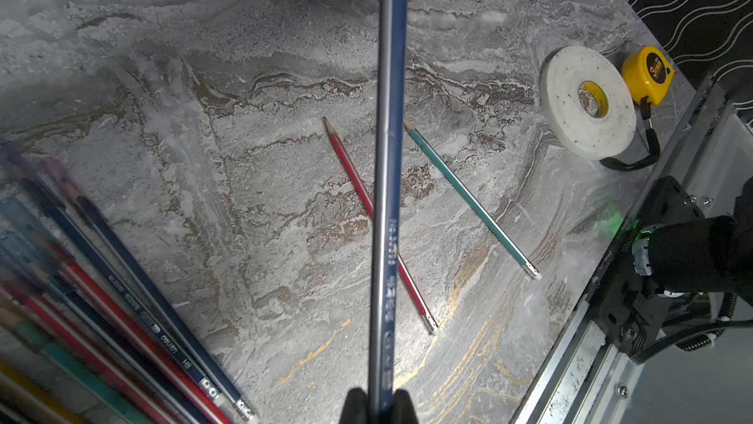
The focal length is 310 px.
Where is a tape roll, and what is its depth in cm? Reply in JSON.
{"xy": [587, 105], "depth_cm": 33.7}
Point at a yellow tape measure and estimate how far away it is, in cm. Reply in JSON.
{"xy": [648, 73], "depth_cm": 33.5}
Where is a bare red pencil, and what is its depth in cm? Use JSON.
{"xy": [363, 194], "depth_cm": 24.1}
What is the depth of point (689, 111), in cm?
39.1
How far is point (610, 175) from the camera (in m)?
0.33
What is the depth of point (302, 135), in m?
0.24
